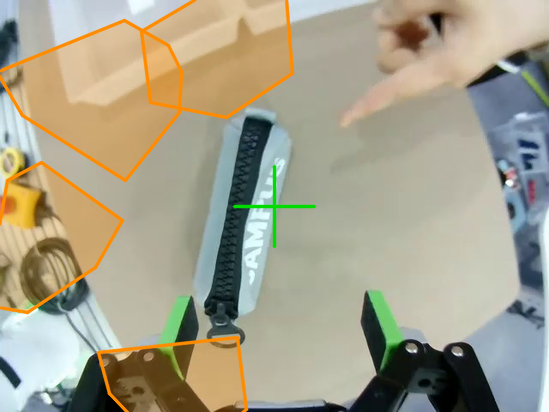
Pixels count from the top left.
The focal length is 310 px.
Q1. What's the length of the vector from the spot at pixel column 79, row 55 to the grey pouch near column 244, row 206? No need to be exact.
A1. 30 cm

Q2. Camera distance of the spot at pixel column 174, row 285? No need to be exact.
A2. 37 cm

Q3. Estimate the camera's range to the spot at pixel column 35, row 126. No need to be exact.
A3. 34 cm

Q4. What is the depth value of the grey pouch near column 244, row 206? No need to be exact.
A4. 27 cm

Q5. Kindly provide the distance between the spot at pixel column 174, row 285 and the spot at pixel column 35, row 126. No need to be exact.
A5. 31 cm

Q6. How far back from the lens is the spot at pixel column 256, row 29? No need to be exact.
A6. 34 cm

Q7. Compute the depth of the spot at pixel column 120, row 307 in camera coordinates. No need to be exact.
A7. 37 cm

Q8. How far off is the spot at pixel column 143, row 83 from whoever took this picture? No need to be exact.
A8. 34 cm

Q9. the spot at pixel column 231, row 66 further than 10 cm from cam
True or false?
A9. true

